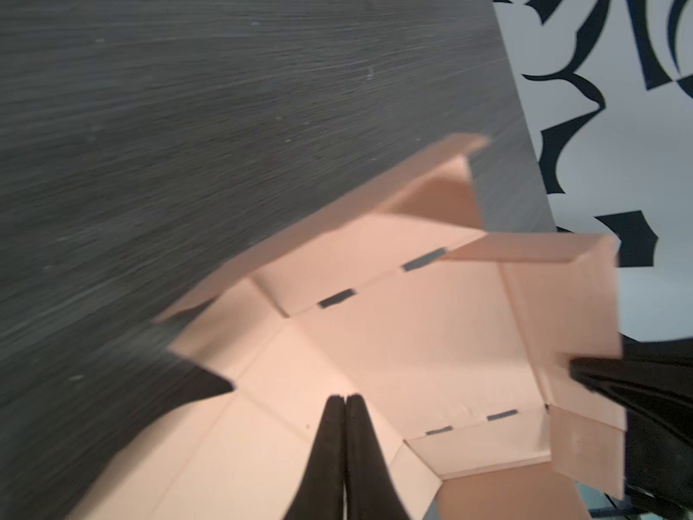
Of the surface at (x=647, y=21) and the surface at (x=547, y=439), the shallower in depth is the surface at (x=547, y=439).
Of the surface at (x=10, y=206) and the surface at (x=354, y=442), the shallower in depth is the surface at (x=354, y=442).
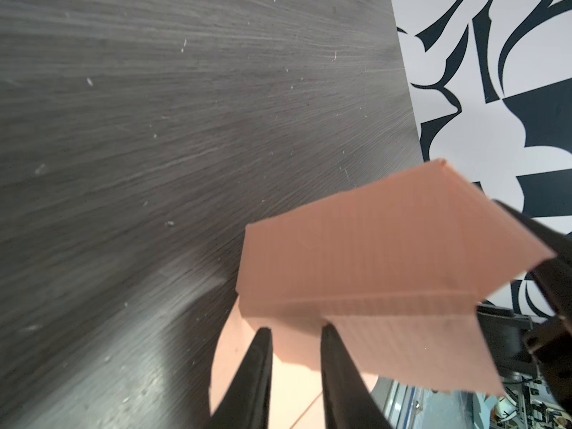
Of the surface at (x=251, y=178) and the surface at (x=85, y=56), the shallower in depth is the surface at (x=85, y=56).
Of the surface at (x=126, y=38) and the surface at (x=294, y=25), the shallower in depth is the surface at (x=126, y=38).
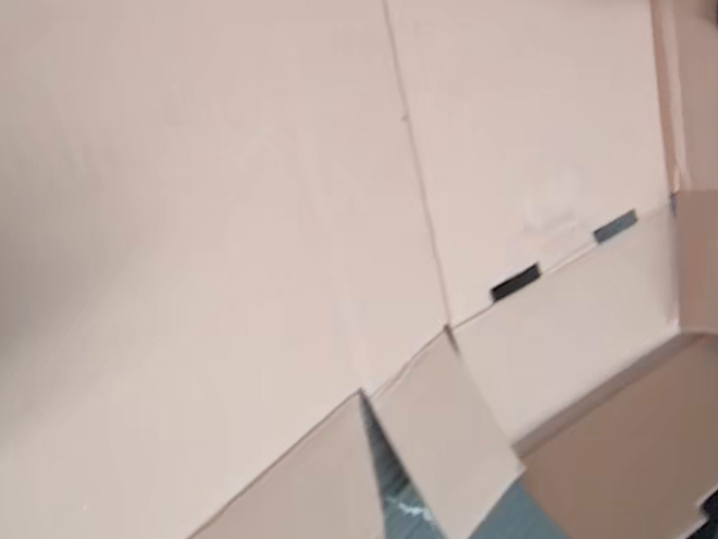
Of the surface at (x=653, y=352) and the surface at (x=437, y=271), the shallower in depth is the surface at (x=437, y=271).
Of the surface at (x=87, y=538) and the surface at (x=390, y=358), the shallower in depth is the surface at (x=87, y=538).
